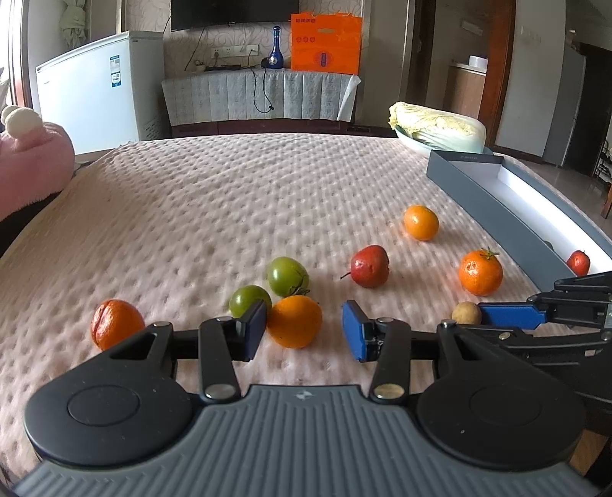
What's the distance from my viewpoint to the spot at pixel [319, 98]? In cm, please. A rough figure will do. 160
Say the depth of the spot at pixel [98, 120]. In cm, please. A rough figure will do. 132
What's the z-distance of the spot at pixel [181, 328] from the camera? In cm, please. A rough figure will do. 17
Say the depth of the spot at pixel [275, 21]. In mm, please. 1566
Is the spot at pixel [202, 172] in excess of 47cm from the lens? No
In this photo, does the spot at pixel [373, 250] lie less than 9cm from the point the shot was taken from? No
